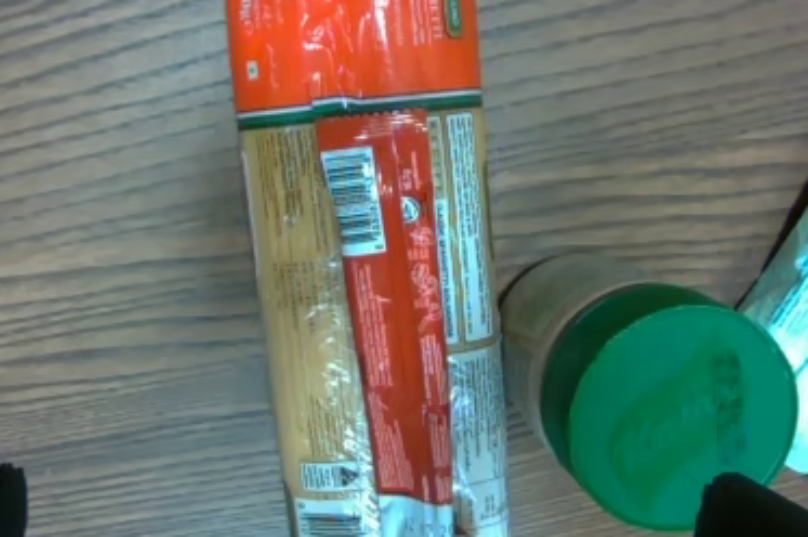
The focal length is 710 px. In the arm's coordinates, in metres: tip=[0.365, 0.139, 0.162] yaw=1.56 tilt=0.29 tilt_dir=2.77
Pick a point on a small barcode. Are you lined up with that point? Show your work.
Small barcode: at (349, 165)
Where the gripper would land: (322, 292)
Error right in the picture: about 0.009 m
Error up in the picture: about 0.041 m
Picture right, in the arm's axes = (cos(yaw), sin(yaw)) = (cos(1.56), sin(1.56)) = (0.011, 1.000)
Picture up, in the arm's axes = (-sin(yaw), cos(yaw)) = (-1.000, 0.011)
Move = error right * picture right + error up * picture up = 0.009 * (0.011, 1.000) + 0.041 * (-1.000, 0.011) = (-0.041, 0.009) m
New position = tip + move = (0.365, 0.139) + (-0.041, 0.009) = (0.324, 0.148) m
Distance to move = sqrt((-0.041)^2 + 0.009^2) = 0.042 m
Lined up (within 0.02 m)? 0.042 >= 0.02, so no
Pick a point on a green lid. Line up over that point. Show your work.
Green lid: at (685, 399)
Where the gripper would land: (322, 292)
Error right in the picture: about 0.095 m
Error up in the picture: about -0.020 m
Picture right, in the arm's axes = (cos(yaw), sin(yaw)) = (cos(1.56), sin(1.56)) = (0.011, 1.000)
Picture up, in the arm's axes = (-sin(yaw), cos(yaw)) = (-1.000, 0.011)
Move = error right * picture right + error up * picture up = 0.095 * (0.011, 1.000) + (-0.020) * (-1.000, 0.011) = (0.021, 0.095) m
New position = tip + move = (0.365, 0.139) + (0.021, 0.095) = (0.386, 0.234) m
Distance to move = sqrt(0.021^2 + 0.095^2) = 0.097 m
Lined up to begin with (within 0.02 m)? 0.097 >= 0.02, so no
